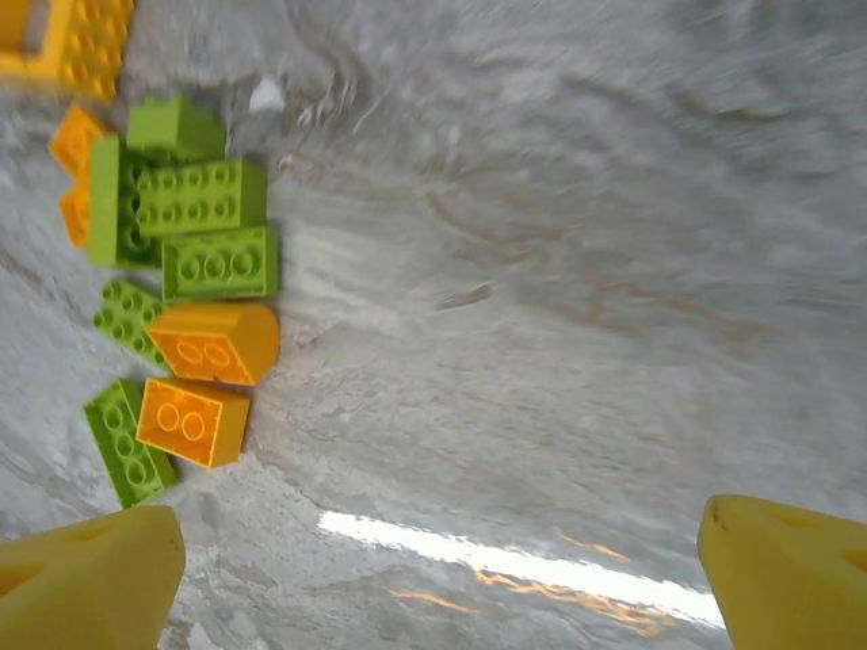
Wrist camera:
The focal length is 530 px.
Pulling the lime green plastic brick at (140, 470) toward the side edge of the photo it's closest to: right or left? Format: JSON Answer: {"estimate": "left"}
Which way should the camera turn, left or right, for the lime green plastic brick at (140, 470) to leave the frame before whatever is at the centre of the current view does? Format: JSON Answer: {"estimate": "right"}
To put the orange brick at (194, 420) at the image centre by turning the camera, should the camera turn left or right? Format: JSON Answer: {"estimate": "left"}
If this image were split down the middle into two tiles, which tile would lack the orange brick at (194, 420), left or right? Format: JSON Answer: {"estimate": "right"}
